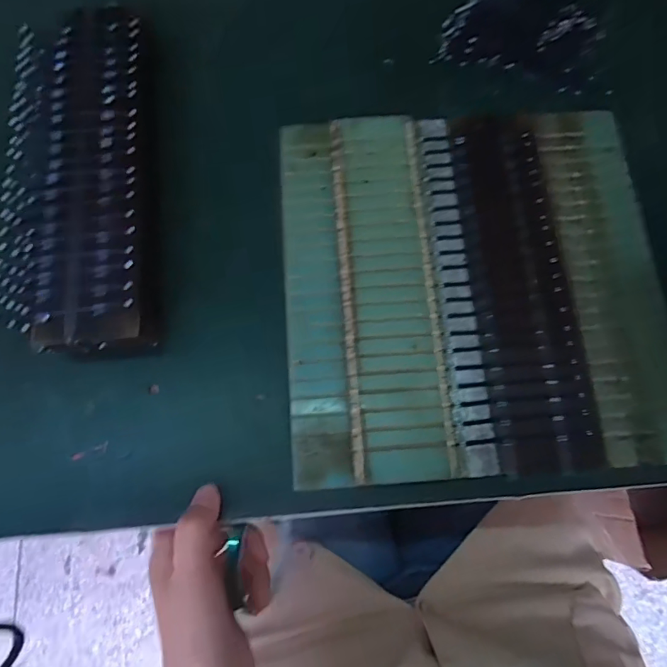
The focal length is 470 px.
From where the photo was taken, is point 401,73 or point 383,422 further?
point 401,73

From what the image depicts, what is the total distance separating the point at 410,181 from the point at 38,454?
0.311 m

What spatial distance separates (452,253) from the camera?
33.5 cm

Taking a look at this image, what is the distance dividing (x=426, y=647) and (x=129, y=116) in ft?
1.386

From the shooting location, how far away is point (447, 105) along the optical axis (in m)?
0.371

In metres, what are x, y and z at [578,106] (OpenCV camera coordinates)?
(0.193, -0.179, 0.375)

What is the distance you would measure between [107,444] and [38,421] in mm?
48

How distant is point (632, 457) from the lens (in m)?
0.296

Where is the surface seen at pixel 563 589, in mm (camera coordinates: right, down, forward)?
(206, 230, 419)

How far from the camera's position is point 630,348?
315mm

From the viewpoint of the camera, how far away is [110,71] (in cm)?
34.8

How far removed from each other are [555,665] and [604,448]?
6.74 inches

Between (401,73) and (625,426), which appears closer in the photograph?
(625,426)

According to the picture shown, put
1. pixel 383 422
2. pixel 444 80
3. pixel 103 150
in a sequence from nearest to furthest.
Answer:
pixel 383 422, pixel 103 150, pixel 444 80

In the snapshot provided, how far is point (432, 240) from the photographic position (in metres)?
0.339

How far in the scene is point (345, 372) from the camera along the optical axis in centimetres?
31.0

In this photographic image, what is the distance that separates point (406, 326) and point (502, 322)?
6.7 cm

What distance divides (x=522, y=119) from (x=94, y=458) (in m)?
0.390

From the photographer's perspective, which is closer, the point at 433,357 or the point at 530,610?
the point at 433,357

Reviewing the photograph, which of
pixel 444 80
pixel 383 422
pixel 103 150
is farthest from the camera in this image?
pixel 444 80

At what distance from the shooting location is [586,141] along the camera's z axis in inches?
14.54

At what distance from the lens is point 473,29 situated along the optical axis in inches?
15.39

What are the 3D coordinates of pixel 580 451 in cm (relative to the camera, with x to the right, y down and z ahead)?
(15.7, 7.5, 29.7)
